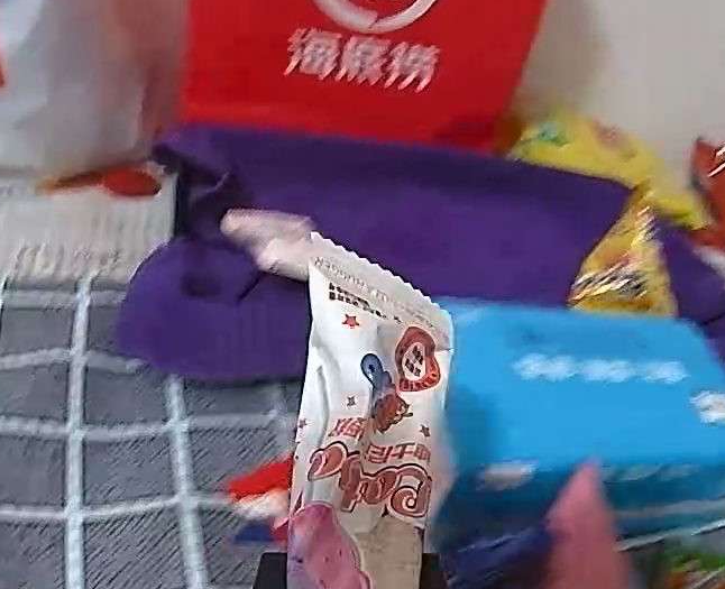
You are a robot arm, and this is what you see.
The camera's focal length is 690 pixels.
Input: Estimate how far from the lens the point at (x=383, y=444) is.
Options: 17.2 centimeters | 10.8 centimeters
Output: 10.8 centimeters
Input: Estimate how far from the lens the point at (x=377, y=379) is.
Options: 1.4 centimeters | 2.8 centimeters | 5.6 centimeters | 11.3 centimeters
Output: 11.3 centimeters
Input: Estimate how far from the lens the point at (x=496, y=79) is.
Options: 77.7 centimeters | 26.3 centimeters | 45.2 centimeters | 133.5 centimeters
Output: 45.2 centimeters
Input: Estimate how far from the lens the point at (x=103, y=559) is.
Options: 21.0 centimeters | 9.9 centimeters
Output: 21.0 centimeters
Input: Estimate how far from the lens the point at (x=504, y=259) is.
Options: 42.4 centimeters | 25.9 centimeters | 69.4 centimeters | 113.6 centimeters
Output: 42.4 centimeters
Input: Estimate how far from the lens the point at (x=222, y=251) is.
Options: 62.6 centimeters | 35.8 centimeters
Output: 35.8 centimeters
